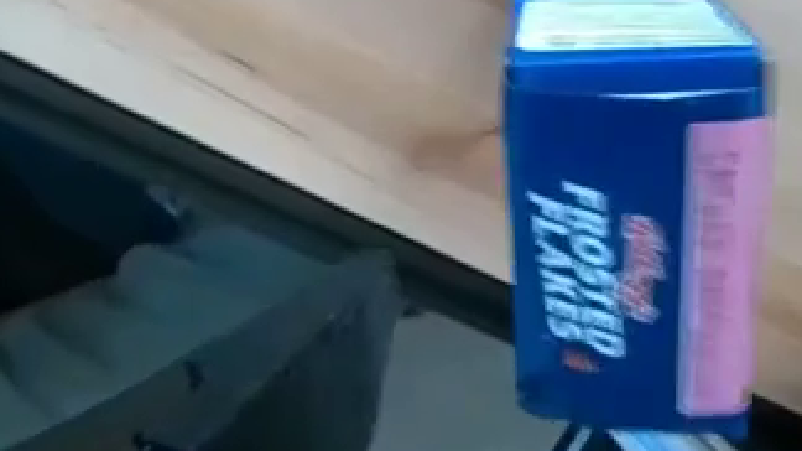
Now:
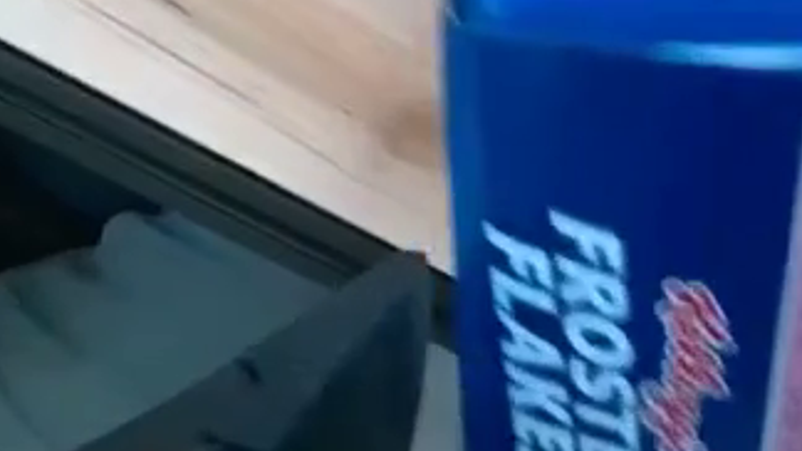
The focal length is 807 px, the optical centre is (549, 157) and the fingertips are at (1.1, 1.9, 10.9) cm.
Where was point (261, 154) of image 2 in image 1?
[311, 175]
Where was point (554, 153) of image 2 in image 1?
[564, 148]
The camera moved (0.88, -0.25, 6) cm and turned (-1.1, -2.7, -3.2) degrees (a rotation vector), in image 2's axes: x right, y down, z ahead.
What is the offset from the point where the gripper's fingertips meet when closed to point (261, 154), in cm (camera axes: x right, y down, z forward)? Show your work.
In image 1: (311, 175)
Lens distortion: small
Without the rotation = (311, 175) rotated by (1.1, 2.7, 3.2) degrees = (352, 147)
Disparity in x = 352 − 261 = 91 px
Pixels from centre = 352 − 549 = -197 px
Depth = (focal length × move right − pixels from centre × move ahead) ÷ disparity = (807 × 0.88 − (-197) × 6) ÷ 91 = (710.16 − (-1182)) ÷ 91 = 1892.16 ÷ 91 = 20.8 cm
Right of the camera = (x − centre x) × depth ÷ focal length = (261 − 549) × 20.8 ÷ 807 = -7.4 cm
Down from the camera = (y − centre y) × depth ÷ focal length = (154 − 157) × 20.8 ÷ 807 = -0.1 cm
Offset = (right, down, depth) − fingertips = (-7.4, -0.1, 20.8) − (1.1, 1.9, 10.9) = (-8.5, -2.0, 9.9) cm
Would closing now pinch that exact spot? no
